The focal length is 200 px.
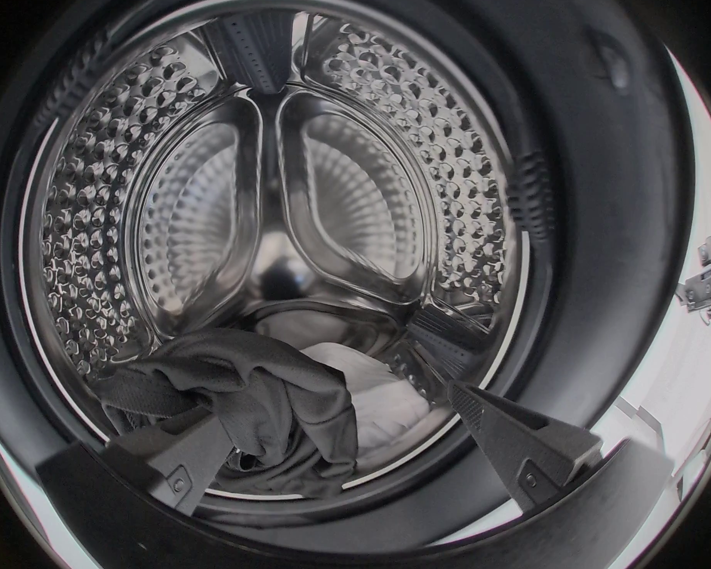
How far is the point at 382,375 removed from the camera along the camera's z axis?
26.8 centimetres

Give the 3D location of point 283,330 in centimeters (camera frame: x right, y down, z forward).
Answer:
(-11.4, 7.3, 30.1)

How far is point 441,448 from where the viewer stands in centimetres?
13.0

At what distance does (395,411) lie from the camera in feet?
0.67

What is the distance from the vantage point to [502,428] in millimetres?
54

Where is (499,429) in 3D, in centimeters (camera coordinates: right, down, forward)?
(5.4, 5.4, 5.5)

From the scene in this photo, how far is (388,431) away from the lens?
0.595 feet

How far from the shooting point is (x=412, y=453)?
0.471ft

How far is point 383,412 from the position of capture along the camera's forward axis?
205 millimetres

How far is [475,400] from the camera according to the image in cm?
7.2

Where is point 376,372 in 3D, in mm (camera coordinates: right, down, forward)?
(31, 126, 273)

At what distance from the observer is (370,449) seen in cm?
16.6
